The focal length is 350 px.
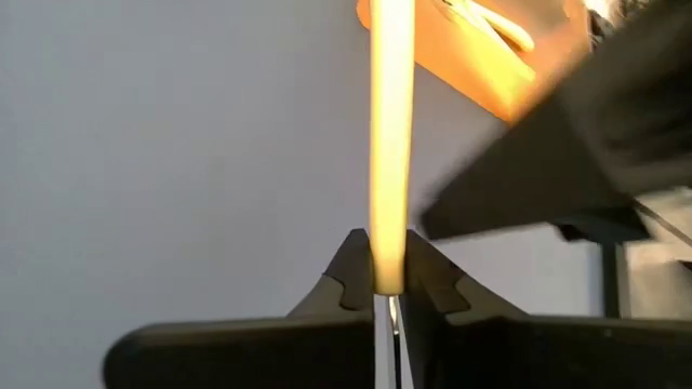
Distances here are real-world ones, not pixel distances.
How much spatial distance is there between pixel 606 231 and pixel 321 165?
0.182 meters

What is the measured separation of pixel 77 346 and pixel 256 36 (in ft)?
0.745

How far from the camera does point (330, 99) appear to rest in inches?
11.23

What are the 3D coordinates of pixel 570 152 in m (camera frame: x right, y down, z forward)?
(0.054, -0.009, 0.083)

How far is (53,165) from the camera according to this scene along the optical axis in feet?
0.603

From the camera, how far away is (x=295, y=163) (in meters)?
0.254

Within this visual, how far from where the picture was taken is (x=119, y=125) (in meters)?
0.205

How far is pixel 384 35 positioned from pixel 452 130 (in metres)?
0.284

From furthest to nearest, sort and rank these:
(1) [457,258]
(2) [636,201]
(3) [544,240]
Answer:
1. (3) [544,240]
2. (1) [457,258]
3. (2) [636,201]

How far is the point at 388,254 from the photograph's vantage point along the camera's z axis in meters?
0.089

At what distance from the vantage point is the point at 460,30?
0.947ft

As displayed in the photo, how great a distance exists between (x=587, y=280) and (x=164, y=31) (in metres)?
0.469

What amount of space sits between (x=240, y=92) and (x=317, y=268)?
13.5cm

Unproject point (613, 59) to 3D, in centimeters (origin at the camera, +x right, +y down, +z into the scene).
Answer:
(6.5, -3.2, 8.4)

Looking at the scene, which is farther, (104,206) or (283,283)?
(283,283)

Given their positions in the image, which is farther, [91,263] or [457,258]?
[457,258]

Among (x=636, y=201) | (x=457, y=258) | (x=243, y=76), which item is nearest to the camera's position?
(x=636, y=201)

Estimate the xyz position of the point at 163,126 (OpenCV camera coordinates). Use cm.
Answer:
(-11.2, -4.1, 21.7)

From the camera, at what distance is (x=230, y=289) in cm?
20.9

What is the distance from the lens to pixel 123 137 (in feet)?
0.671

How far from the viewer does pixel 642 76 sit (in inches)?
3.22

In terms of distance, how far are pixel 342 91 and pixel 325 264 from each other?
0.471 ft

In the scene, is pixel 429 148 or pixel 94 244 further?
pixel 429 148
